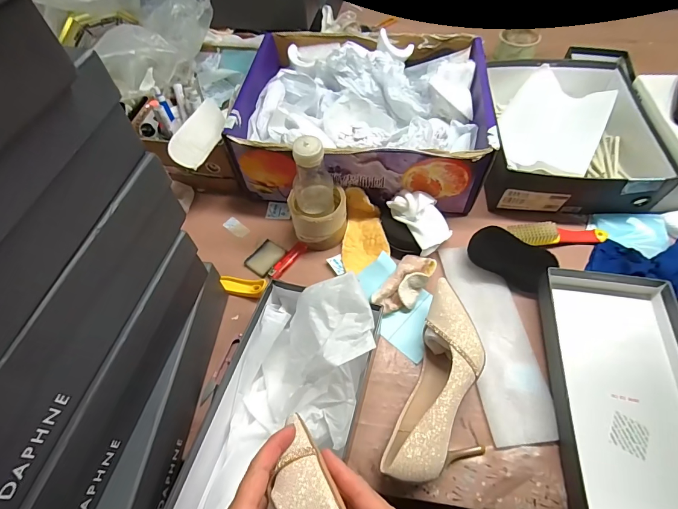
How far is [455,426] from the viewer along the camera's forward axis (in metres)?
0.47

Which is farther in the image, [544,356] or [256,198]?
[256,198]

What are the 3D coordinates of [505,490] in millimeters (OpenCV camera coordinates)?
(191, 271, 426)

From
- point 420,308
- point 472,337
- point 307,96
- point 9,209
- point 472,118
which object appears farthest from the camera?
point 307,96

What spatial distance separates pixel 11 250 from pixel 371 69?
1.974 ft

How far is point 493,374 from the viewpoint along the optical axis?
1.609 feet

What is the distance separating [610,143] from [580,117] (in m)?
0.08

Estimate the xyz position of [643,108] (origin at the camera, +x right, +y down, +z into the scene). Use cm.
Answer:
(51.0, -24.5, 62.0)

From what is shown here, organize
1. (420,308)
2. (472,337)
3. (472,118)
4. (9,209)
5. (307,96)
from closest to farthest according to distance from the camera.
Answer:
1. (9,209)
2. (472,337)
3. (420,308)
4. (472,118)
5. (307,96)

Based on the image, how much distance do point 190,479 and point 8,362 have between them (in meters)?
0.22

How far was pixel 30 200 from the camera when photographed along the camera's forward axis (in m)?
0.24

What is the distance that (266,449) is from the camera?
290 millimetres

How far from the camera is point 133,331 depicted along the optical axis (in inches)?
14.20

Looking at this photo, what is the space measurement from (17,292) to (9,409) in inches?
3.35

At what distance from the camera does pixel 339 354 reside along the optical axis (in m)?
0.41

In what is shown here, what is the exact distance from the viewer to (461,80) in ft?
2.13

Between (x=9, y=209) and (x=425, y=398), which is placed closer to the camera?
(x=9, y=209)

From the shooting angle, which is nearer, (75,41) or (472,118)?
(472,118)

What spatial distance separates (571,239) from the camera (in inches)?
23.60

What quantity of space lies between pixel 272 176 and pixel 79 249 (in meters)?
0.36

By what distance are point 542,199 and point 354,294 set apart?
378 mm

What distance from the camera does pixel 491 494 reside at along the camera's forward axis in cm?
42.5

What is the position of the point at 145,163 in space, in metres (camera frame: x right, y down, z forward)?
(-0.181, -0.085, 0.345)
